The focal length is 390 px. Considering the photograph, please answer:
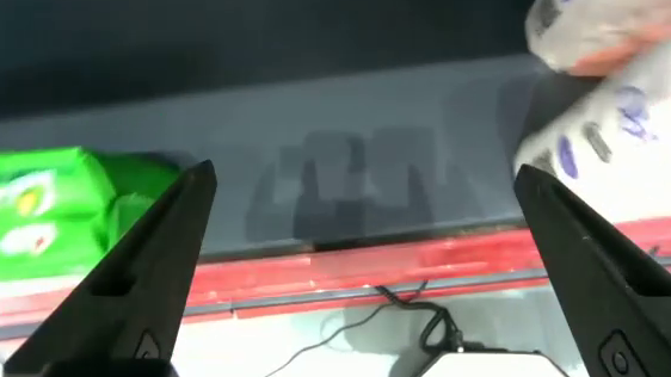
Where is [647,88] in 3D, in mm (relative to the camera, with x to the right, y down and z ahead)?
(126, -40, 158)

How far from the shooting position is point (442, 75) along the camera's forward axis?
0.313 m

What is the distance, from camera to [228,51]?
0.325 metres

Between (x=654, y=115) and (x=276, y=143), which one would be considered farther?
(x=276, y=143)

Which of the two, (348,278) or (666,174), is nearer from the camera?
(666,174)

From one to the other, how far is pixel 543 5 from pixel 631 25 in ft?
0.234

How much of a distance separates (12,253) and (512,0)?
38.5cm

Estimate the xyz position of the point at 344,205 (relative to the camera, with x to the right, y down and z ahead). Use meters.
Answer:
(0.007, 0.013, 0.285)

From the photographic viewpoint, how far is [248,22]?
332 mm

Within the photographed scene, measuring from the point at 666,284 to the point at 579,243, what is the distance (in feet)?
0.058

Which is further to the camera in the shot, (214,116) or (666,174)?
(214,116)

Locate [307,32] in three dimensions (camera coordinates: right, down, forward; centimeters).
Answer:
(-2.3, -12.9, 32.7)

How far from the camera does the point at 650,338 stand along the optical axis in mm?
69

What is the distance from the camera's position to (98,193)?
0.193m

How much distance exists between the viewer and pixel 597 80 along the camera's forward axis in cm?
30.7

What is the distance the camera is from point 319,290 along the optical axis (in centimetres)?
28.5

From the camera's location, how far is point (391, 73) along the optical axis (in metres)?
0.314

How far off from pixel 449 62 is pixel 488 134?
0.067 metres

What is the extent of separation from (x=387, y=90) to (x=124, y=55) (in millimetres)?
220

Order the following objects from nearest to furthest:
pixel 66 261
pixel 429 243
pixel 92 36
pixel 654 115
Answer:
1. pixel 654 115
2. pixel 66 261
3. pixel 429 243
4. pixel 92 36

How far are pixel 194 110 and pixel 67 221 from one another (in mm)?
145

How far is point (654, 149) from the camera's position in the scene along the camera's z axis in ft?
0.547

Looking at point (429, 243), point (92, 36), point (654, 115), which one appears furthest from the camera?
point (92, 36)
